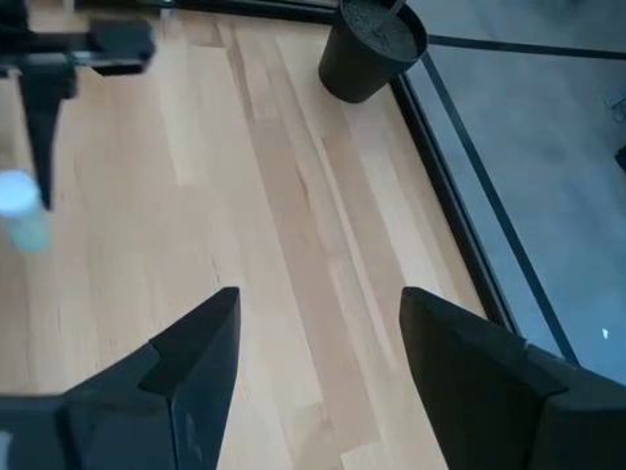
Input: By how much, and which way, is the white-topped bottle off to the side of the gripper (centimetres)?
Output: 15.5 cm left
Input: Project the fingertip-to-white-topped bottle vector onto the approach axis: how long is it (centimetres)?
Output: 12.9 cm
